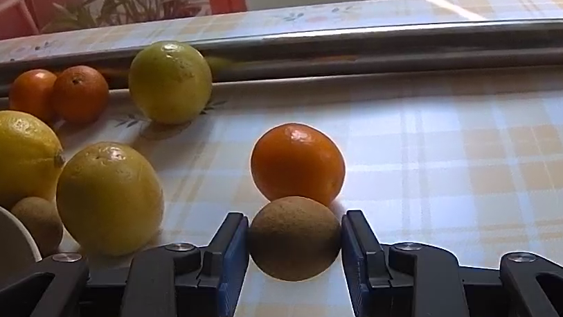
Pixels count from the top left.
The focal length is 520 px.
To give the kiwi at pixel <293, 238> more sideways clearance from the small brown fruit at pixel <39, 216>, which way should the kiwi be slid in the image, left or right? Right
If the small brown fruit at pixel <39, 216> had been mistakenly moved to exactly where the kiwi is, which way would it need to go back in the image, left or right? Left
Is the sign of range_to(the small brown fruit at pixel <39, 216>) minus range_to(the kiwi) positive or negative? Positive
